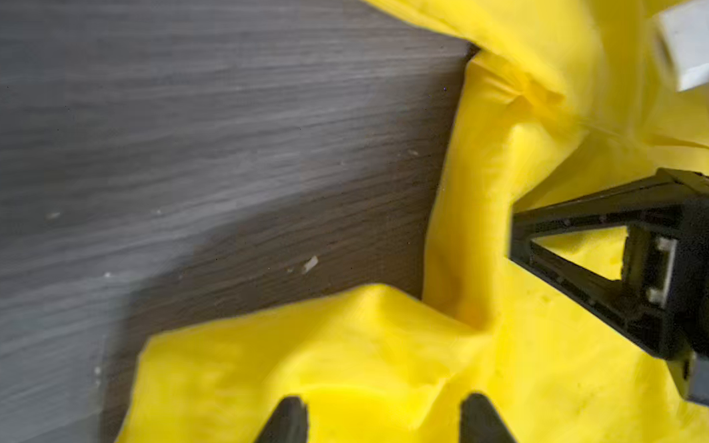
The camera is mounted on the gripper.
The depth at point (650, 189) is 7 in.
The distance from point (169, 0) to point (650, 189) is 8 in.
Looking at point (169, 0) and point (385, 50), the camera sits closer to point (169, 0).
Checking point (505, 70) against point (77, 132), the one with less depth is point (77, 132).
The real-world distance between point (505, 70) and point (261, 38) is approximately 4 in.
From where the picture was taken, point (261, 38) is about 6 in away.
